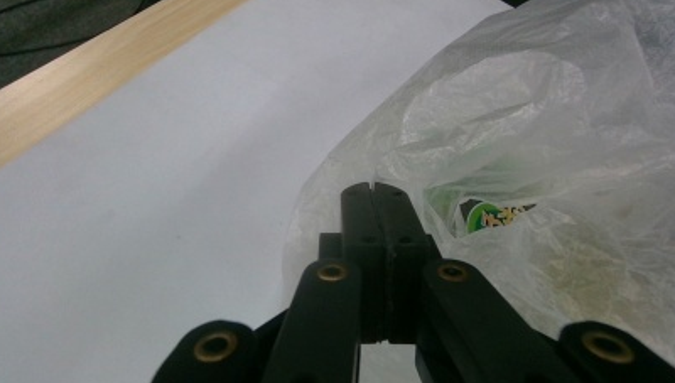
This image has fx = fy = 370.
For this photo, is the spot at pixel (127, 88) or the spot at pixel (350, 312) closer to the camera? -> The spot at pixel (350, 312)
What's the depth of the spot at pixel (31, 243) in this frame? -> 18.3 centimetres
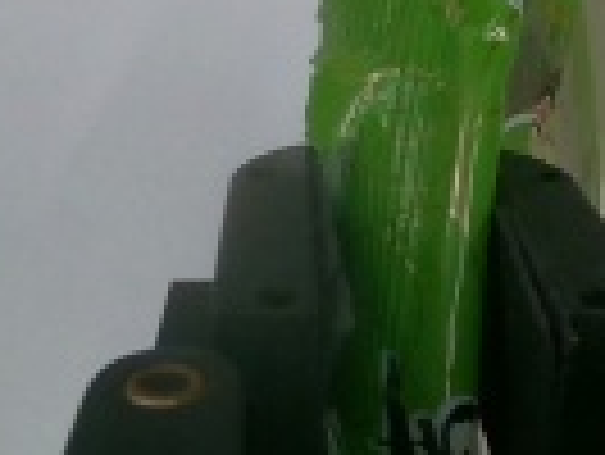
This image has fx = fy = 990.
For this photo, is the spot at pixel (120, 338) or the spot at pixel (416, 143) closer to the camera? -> The spot at pixel (416, 143)
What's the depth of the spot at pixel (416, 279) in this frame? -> 8.8 centimetres
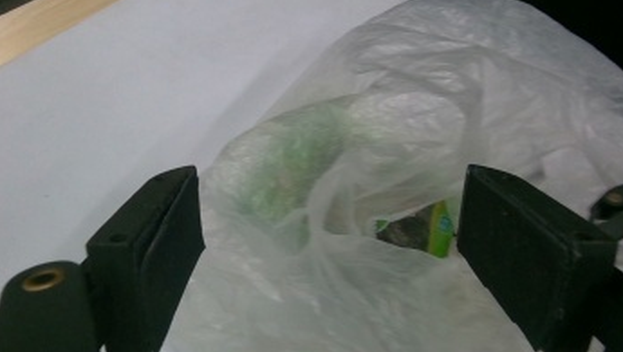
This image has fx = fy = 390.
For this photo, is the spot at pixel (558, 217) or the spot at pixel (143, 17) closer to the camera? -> The spot at pixel (558, 217)
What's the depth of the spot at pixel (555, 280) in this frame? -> 7.1 centimetres
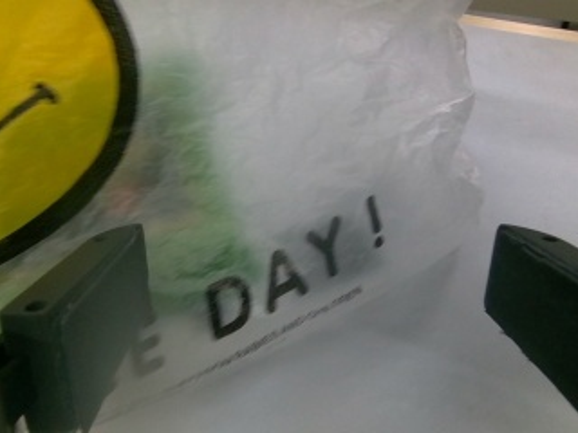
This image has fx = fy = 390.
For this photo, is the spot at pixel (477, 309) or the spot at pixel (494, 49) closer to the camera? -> The spot at pixel (477, 309)
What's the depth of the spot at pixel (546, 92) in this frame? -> 21.3 centimetres
